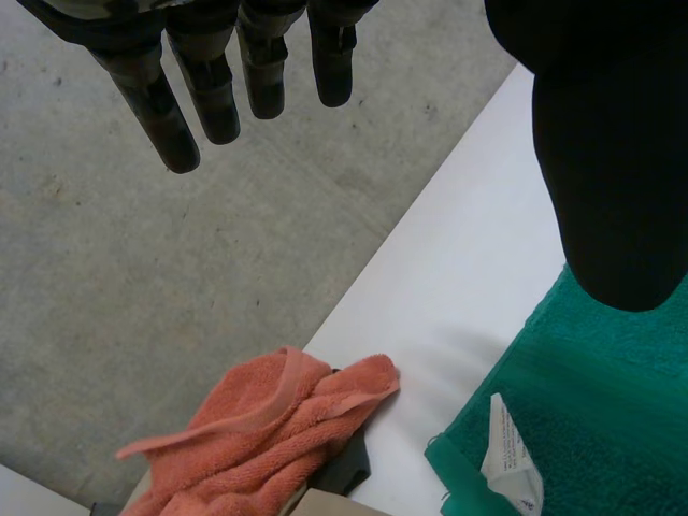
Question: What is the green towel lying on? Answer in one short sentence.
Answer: The green towel is lying on a white surface.

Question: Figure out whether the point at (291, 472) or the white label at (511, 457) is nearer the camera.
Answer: The white label at (511, 457).

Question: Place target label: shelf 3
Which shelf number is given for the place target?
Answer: Shelf 3

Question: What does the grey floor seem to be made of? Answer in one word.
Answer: Concrete

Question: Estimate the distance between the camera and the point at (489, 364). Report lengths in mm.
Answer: 286 millimeters.

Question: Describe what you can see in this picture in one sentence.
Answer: Black robotic fingers hang over a white surface with a green towel on it, with a bunched coral-coloured towel near its edge and a grey floor beyond.

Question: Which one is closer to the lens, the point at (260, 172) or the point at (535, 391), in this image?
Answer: The point at (535, 391).

